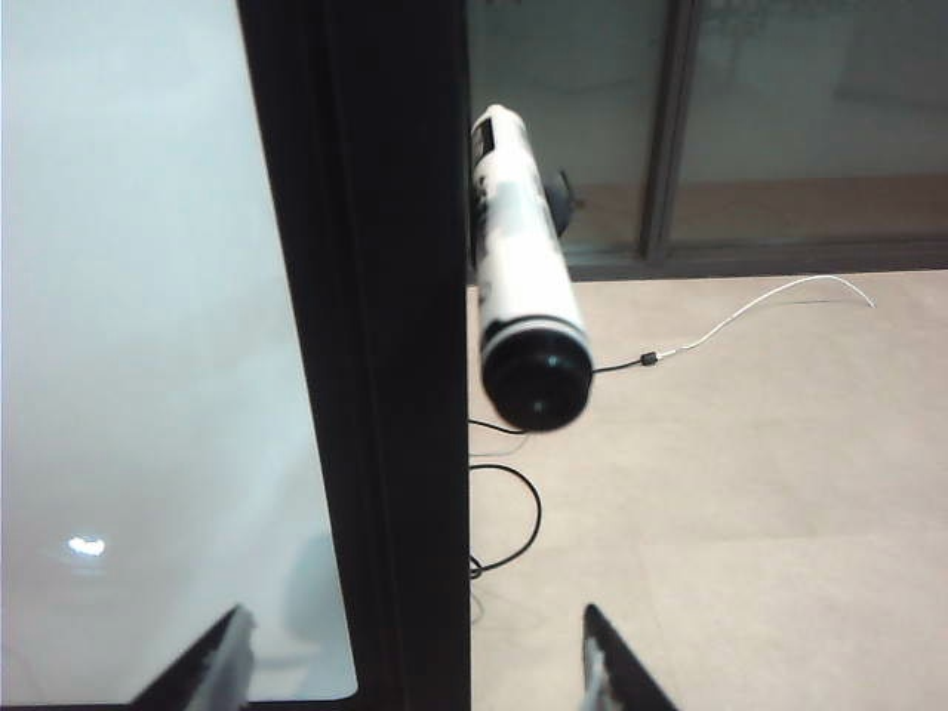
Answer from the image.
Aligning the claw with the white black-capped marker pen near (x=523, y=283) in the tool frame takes 0.014 meters right and 0.040 meters up.
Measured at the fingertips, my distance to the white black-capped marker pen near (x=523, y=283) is 0.049 meters.
